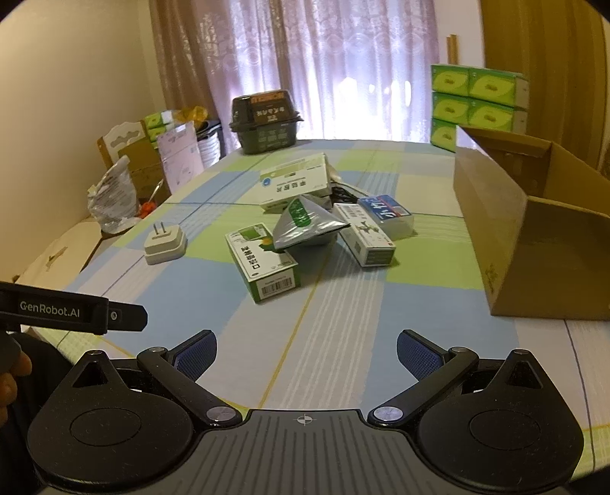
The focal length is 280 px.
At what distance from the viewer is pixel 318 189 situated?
431 mm

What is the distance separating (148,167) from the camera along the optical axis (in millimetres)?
1147

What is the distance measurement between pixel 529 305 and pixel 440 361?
0.222 meters

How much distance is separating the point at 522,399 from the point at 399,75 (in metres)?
1.640

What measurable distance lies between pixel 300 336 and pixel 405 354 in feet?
0.511

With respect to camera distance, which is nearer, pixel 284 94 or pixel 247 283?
pixel 247 283

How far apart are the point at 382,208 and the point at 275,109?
1.651 ft

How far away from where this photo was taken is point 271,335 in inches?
10.51

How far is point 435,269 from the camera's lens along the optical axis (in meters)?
0.314

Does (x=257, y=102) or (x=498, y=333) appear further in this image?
(x=257, y=102)

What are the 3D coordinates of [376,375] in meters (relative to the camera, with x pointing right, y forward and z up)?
(0.060, 0.219, -0.091)

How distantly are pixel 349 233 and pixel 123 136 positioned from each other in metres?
1.538

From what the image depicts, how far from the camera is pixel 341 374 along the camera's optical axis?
8.85 inches

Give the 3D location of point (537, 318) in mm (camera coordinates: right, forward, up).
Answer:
(249, 225, -57)

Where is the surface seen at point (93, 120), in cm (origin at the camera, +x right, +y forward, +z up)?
(-131.2, 128.6, 90.6)

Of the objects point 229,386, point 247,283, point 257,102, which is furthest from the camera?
point 257,102

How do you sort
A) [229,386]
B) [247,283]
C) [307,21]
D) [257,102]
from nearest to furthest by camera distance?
[229,386]
[247,283]
[257,102]
[307,21]

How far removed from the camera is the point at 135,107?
1.542m

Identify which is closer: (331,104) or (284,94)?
(284,94)

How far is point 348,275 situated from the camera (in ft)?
1.067

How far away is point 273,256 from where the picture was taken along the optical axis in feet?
1.032

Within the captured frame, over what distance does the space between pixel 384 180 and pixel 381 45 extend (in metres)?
1.207

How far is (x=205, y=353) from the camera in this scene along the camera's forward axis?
0.108 metres
